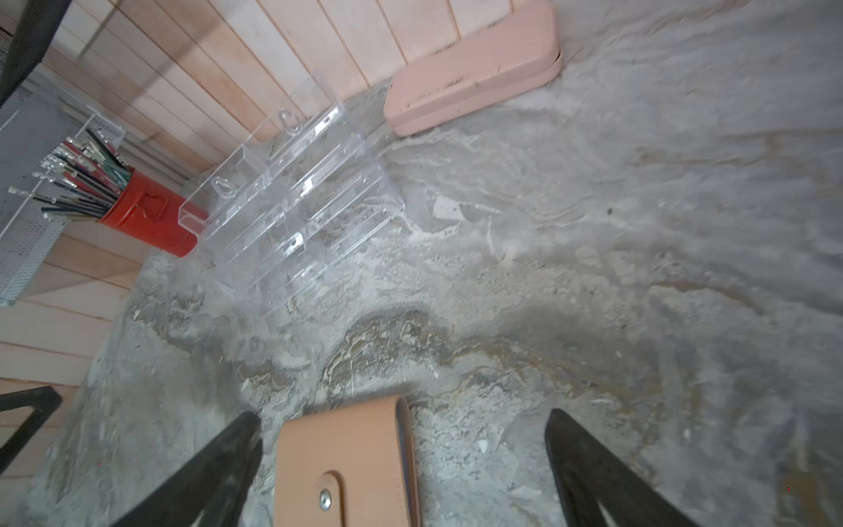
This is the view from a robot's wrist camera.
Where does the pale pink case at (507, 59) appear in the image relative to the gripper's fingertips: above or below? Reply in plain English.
The pale pink case at (507, 59) appears above the gripper's fingertips in the image.

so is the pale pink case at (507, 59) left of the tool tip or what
No.

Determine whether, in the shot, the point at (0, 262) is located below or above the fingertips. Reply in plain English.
The point at (0, 262) appears above the fingertips in the shot.

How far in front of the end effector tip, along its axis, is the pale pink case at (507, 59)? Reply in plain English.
The forward offset of the pale pink case at (507, 59) from the gripper's fingertips along the approach axis is 23.5 centimetres.

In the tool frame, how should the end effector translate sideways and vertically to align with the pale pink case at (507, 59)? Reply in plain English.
In the end effector's frame, pointing the fingers straight at the pale pink case at (507, 59) calls for a shift of 8.6 centimetres to the right and 11.9 centimetres up.

